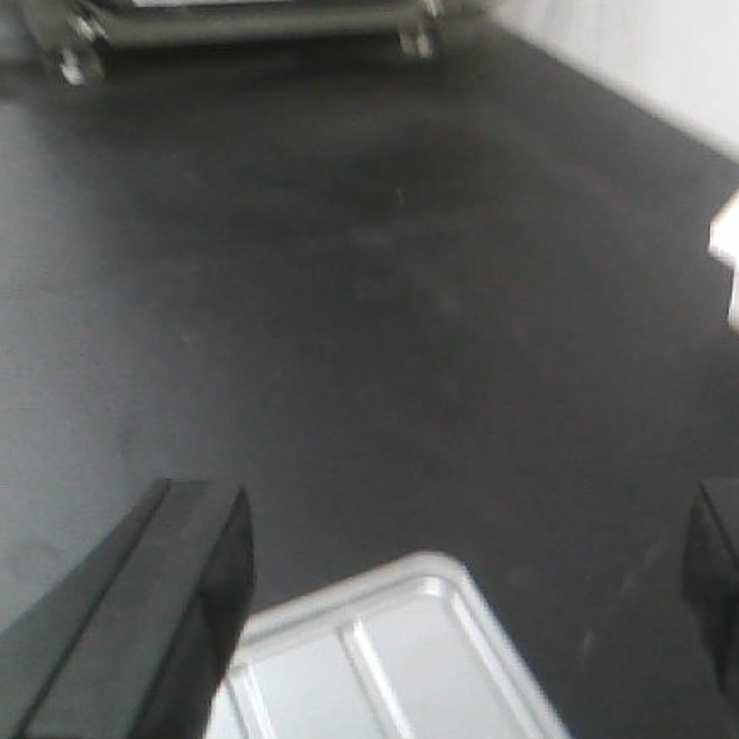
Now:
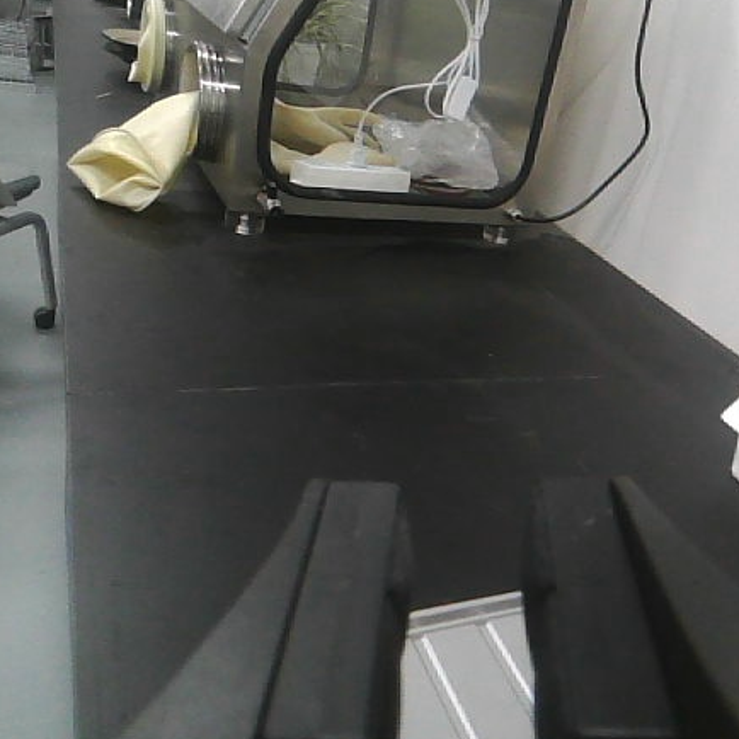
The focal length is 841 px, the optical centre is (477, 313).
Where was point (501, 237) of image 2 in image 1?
[424, 42]
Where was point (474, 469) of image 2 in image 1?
[362, 367]
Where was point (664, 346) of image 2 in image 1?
[635, 154]
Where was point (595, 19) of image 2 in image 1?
out of view
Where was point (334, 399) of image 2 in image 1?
[165, 293]
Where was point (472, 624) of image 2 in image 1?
[332, 632]
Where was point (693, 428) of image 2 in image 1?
[674, 261]
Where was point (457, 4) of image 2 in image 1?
out of view
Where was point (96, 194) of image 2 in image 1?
out of view
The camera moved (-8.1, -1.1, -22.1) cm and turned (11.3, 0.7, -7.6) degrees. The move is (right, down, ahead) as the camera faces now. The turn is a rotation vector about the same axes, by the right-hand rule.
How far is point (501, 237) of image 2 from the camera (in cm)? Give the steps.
Same point in image 1: (424, 42)
Lens distortion: small
Without the rotation = (424, 42) rotated by (-11.3, -0.7, 7.6) degrees = (440, 211)
Parallax in x = 440 - 501 = -61 px
Pixels from centre = 440 - 477 = -37 px
Depth = (focal length * move right - pixels from centre * move ahead) / parallax = (841 * (-8.1) - (-37) * (-22.1)) / (-61) = (-6812.1 - 817.7) / (-61) = -7629.8 / (-61) = 125.1 cm
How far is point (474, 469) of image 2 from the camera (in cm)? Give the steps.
Same point in image 1: (362, 367)
Lens distortion: small
Without the rotation = (362, 367) rotated by (-11.3, -0.7, 7.6) degrees = (330, 520)
Parallax in x = 330 - 474 = -144 px
Pixels from centre = 330 - 477 = -147 px
Depth = (focal length * move right - pixels from centre * move ahead) / parallax = (841 * (-8.1) - (-147) * (-22.1)) / (-144) = (-6812.1 - 3248.7) / (-144) = -10060.8 / (-144) = 69.9 cm
